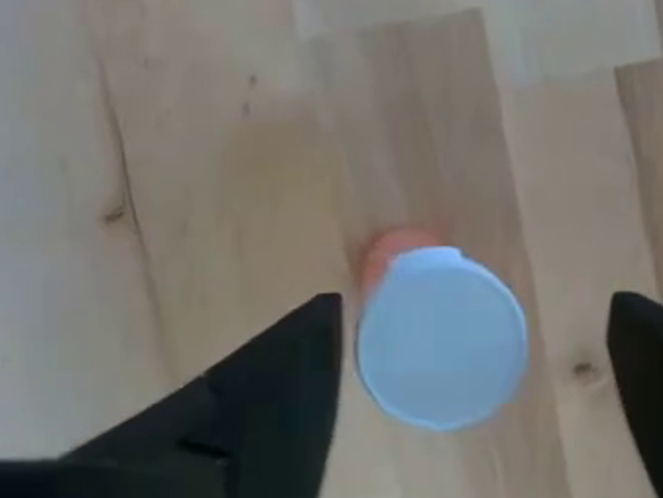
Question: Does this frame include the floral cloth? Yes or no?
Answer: No.

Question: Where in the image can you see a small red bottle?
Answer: <439, 337>

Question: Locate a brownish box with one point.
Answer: No brownish box in this image.

